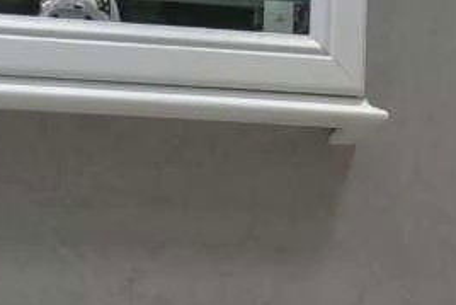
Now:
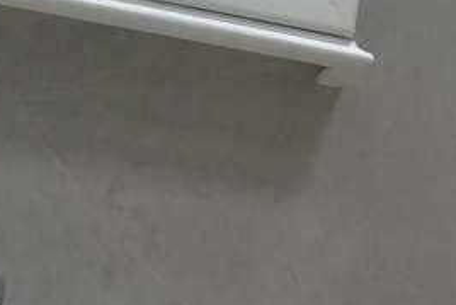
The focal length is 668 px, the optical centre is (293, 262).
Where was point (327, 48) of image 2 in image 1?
[337, 110]
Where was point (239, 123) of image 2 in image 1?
[254, 195]
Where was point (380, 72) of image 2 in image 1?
[392, 125]
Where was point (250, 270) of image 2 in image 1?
out of view
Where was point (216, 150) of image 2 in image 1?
[234, 226]
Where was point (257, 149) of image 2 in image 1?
[276, 219]
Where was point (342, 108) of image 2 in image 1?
[358, 166]
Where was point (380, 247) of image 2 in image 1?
out of view
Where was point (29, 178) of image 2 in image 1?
[45, 278]
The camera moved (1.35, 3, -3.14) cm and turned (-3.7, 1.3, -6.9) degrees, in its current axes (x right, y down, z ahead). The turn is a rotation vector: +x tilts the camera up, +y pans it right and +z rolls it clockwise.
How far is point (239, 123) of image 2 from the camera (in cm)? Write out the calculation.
Same point in image 1: (254, 195)
Lens distortion: small
Without the rotation = (254, 195) rotated by (3.7, -1.3, 6.9) degrees = (249, 146)
Shift in y = 146 - 123 = 23 px
Pixels from centre = 146 - 262 = -116 px
Depth = (focal length * move down - pixels from centre * move ahead) / shift = (668 * 3 - (-116) * (-3.14)) / 23 = (2004 - 364.24) / 23 = 1639.76 / 23 = 71.3 cm
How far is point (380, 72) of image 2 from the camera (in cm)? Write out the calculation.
Same point in image 1: (392, 125)
Lens distortion: small
Without the rotation = (392, 125) rotated by (3.7, -1.3, 6.9) degrees = (396, 92)
Shift in y = 92 - 72 = 20 px
Pixels from centre = 92 - 262 = -170 px
Depth = (focal length * move down - pixels from centre * move ahead) / shift = (668 * 3 - (-170) * (-3.14)) / 20 = (2004 - 533.8) / 20 = 1470.2 / 20 = 73.5 cm
